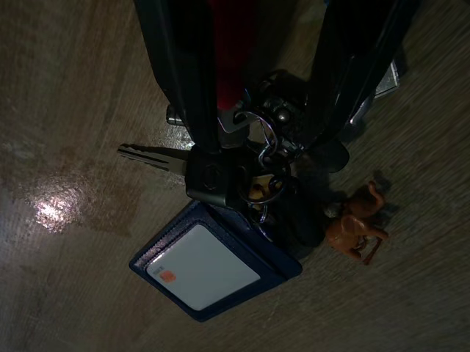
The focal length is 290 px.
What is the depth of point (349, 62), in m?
0.066
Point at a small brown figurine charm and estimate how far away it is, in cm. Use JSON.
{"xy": [346, 234], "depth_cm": 13.4}
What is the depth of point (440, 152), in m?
0.119
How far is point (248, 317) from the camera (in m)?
0.207
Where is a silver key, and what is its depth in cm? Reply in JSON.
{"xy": [167, 159], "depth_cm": 14.5}
